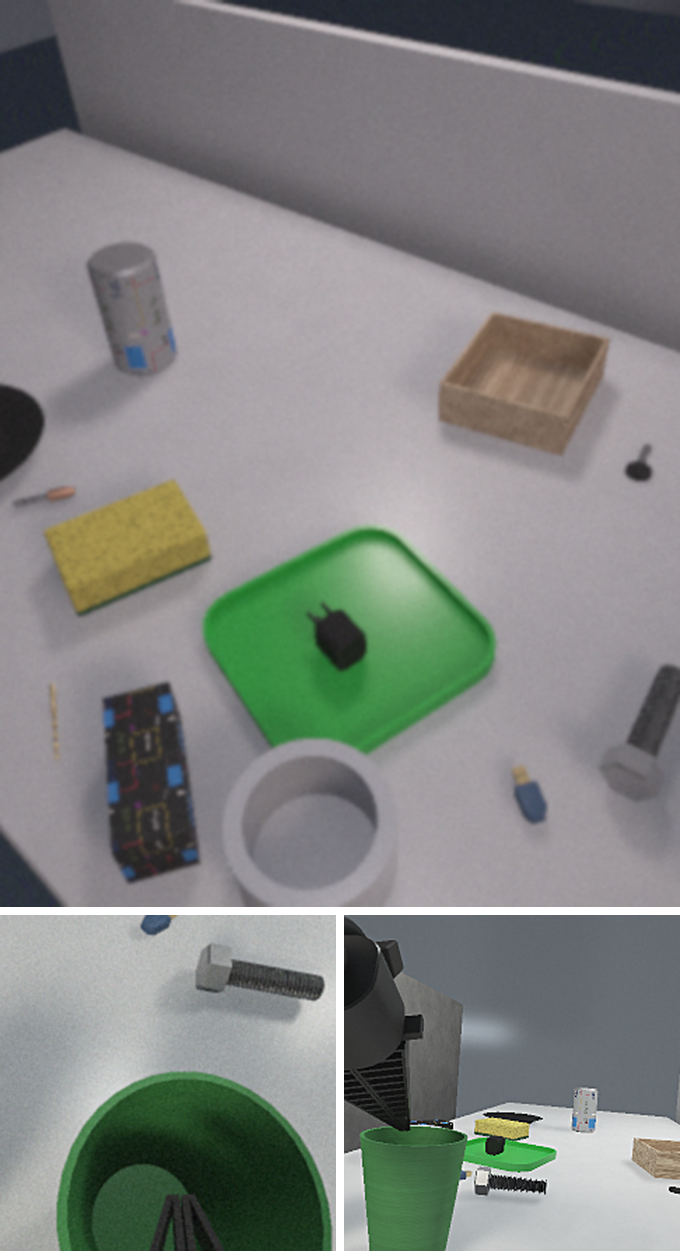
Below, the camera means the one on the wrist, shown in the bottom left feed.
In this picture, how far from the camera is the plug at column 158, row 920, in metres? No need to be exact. 0.28 m
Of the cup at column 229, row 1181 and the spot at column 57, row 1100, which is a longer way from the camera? the spot at column 57, row 1100
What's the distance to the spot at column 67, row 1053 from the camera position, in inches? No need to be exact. 9 in
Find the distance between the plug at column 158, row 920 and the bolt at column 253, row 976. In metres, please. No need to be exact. 0.08 m
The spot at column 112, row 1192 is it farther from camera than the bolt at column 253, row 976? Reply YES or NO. NO
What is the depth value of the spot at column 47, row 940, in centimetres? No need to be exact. 26 cm
